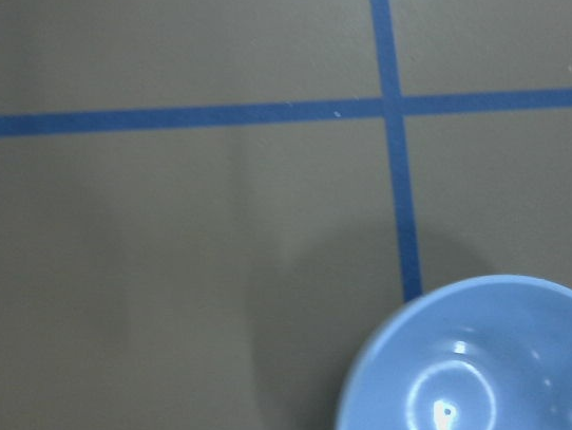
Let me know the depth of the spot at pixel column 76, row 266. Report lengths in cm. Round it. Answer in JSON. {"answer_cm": 23}
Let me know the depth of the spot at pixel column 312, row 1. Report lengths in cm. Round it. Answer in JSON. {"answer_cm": 25}
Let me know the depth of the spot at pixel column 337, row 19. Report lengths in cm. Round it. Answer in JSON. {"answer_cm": 25}
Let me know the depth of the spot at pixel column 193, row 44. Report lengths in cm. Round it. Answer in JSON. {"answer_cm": 24}
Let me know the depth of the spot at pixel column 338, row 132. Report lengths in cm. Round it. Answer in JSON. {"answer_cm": 24}
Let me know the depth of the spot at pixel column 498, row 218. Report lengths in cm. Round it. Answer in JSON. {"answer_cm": 25}
